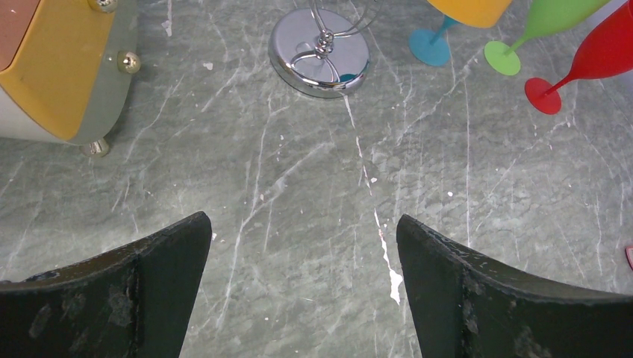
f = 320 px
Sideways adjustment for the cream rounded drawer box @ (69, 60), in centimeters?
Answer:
17.6 to the left
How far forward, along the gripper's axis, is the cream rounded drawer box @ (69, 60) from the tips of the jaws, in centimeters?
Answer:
13.4
